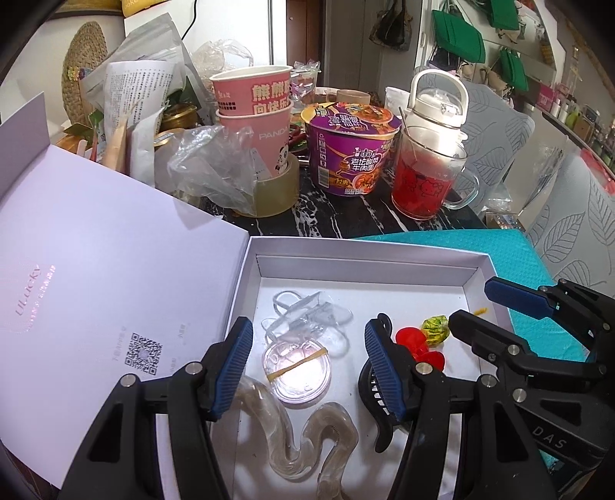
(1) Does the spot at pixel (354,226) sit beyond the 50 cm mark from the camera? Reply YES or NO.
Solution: NO
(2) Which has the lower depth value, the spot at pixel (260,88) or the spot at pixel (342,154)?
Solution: the spot at pixel (260,88)
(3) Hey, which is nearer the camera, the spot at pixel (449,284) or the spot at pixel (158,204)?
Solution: the spot at pixel (158,204)
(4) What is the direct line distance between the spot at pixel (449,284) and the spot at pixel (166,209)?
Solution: about 26.5 cm
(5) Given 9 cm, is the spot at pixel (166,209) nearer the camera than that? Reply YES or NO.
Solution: NO
